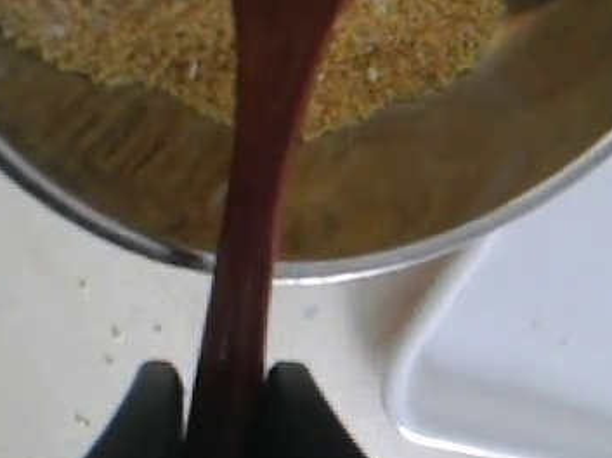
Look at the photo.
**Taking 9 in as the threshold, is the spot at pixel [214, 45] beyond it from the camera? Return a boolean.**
false

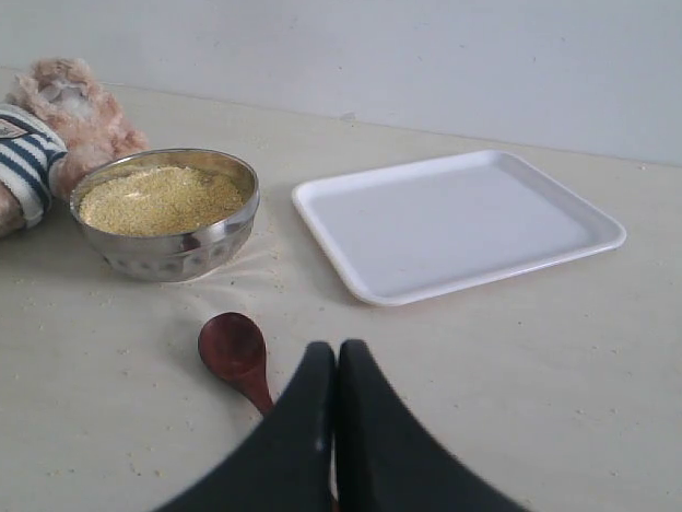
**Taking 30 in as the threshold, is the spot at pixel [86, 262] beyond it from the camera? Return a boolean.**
false

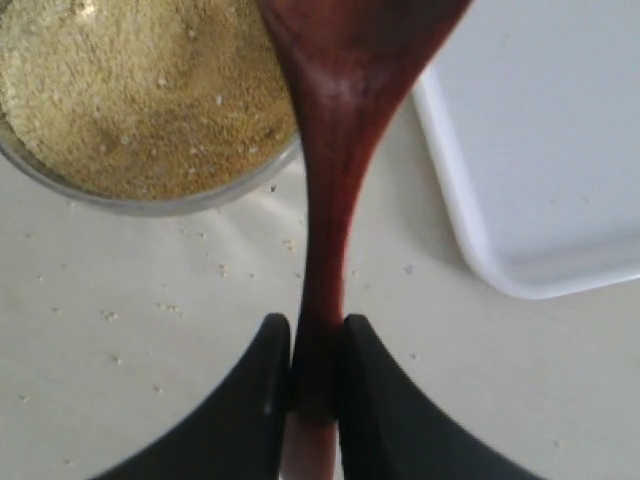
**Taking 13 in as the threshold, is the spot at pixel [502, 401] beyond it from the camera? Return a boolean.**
false

